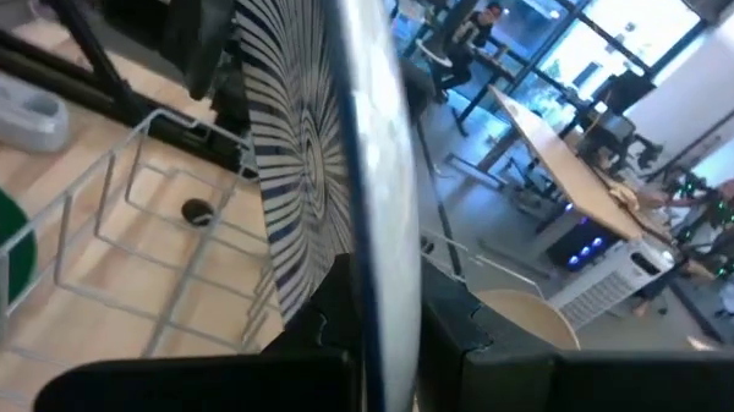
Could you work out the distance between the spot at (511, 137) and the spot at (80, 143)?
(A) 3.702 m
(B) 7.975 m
A
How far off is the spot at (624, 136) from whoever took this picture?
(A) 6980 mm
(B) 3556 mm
B
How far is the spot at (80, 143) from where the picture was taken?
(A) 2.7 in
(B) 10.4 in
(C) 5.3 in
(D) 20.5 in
D
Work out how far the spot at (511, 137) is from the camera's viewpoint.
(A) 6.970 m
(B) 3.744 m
B
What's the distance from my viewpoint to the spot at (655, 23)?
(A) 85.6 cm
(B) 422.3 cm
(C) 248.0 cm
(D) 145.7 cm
B
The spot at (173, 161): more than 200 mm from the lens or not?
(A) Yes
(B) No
A
